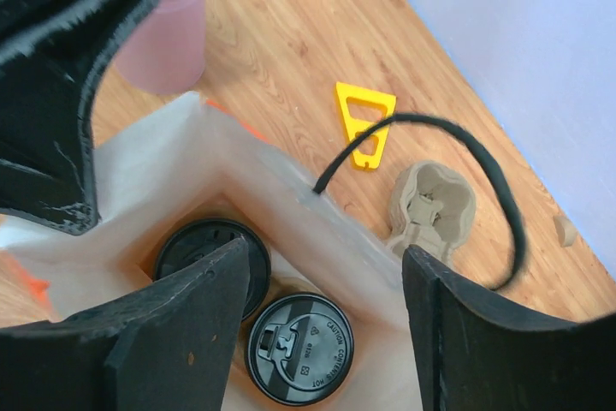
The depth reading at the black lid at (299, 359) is 290 millimeters.
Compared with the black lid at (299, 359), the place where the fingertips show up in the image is higher.
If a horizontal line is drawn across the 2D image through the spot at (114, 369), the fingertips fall above it.
